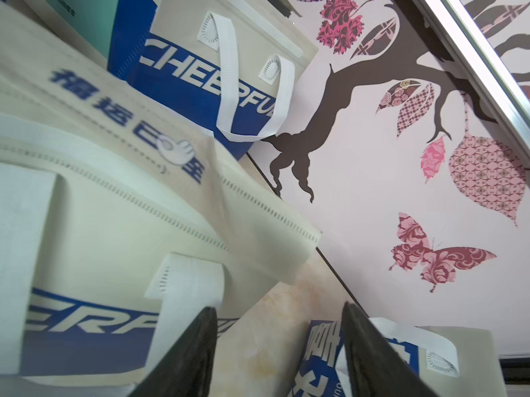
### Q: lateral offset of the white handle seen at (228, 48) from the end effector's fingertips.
Left by 57 mm

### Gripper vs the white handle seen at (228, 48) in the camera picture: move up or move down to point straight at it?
Up

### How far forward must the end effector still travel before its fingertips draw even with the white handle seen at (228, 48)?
Approximately 217 mm

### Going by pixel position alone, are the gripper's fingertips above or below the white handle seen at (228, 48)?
Below

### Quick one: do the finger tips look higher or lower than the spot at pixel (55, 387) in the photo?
Higher

